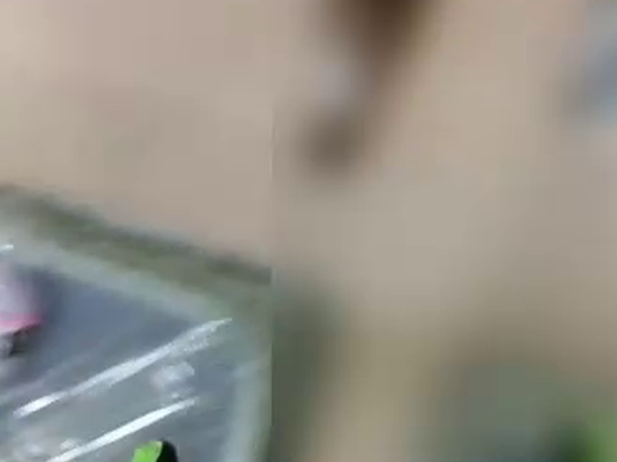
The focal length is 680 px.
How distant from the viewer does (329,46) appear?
0.416 meters

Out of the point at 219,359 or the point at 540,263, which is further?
the point at 219,359

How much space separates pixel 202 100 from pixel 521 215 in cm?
21.4

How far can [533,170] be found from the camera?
37.9 cm

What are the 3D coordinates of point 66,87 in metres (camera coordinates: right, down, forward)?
(-0.176, -0.106, 0.477)

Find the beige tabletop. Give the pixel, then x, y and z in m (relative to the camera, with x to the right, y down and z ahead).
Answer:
(534, 200), at (0.129, -0.018, 0.379)

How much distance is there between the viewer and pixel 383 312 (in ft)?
1.328

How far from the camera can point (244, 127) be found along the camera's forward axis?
17.05 inches

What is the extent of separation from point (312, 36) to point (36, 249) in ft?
0.682

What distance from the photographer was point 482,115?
38.8 centimetres

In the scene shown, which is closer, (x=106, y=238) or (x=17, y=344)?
(x=106, y=238)

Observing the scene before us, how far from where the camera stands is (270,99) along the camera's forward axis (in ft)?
1.403

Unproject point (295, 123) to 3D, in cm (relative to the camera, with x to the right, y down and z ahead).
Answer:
(-0.8, -6.6, 42.3)

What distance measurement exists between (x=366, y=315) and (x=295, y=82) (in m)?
0.150

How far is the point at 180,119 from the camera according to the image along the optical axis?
0.447m

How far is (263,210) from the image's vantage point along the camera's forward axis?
0.429 m

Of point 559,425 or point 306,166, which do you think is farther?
point 306,166

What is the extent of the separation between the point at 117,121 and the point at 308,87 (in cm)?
13.8
